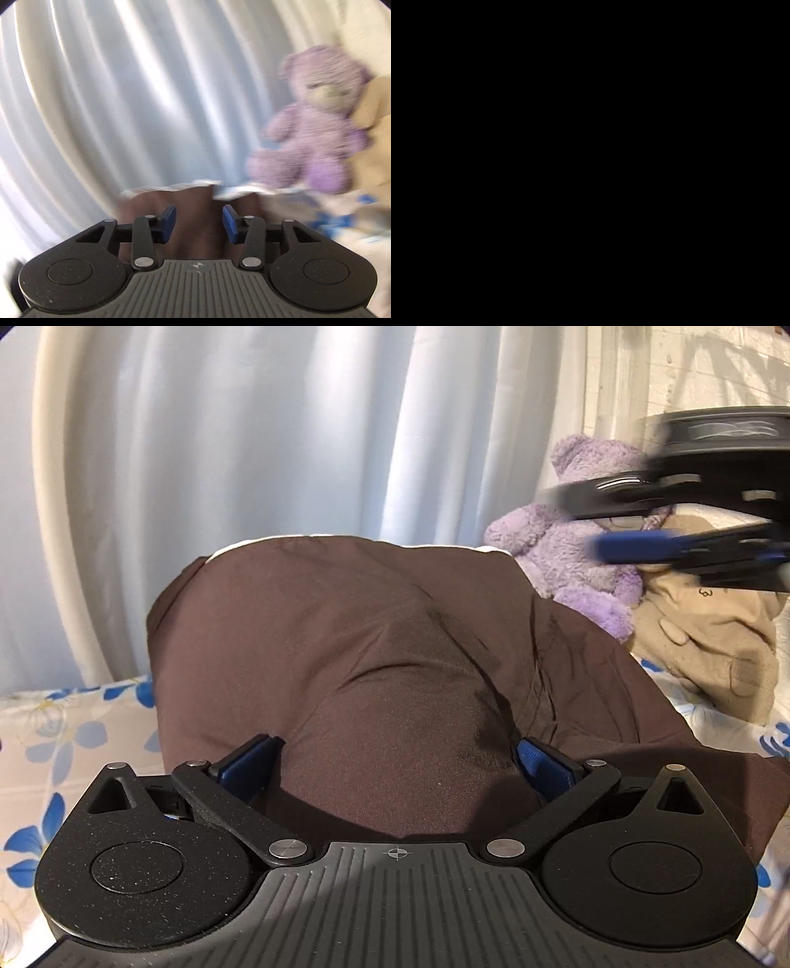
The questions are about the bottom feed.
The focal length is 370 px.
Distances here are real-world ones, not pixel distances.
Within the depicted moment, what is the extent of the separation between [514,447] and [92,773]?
75.8cm

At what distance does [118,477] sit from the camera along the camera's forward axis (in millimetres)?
301

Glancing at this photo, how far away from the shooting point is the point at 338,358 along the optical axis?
1.207ft

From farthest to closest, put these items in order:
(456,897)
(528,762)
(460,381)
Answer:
1. (460,381)
2. (528,762)
3. (456,897)

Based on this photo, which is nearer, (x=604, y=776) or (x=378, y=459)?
(x=604, y=776)

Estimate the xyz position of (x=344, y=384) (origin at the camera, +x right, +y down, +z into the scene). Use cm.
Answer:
(-7.3, -37.8, 39.6)

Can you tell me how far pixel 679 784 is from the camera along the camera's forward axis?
0.239 feet

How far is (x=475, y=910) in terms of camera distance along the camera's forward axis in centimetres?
4.6

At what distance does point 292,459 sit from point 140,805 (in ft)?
1.576

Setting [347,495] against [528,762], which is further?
[347,495]

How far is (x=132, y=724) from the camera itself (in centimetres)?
26.2

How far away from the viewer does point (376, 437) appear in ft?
1.550

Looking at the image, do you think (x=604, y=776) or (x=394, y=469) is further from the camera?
(x=394, y=469)

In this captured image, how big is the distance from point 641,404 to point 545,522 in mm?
330

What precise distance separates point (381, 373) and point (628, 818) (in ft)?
1.866

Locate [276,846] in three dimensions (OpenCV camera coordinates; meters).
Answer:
(-0.024, 0.036, 0.062)

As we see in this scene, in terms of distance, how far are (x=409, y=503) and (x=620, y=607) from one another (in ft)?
1.172

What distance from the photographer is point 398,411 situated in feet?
1.520

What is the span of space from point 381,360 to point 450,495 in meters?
0.261

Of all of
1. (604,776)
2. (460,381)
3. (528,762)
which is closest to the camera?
(604,776)

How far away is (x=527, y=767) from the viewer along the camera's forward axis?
0.126 m

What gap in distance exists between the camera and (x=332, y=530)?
20.50 inches

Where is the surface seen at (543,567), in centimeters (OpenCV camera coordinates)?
(23.4, -15.0, 54.9)
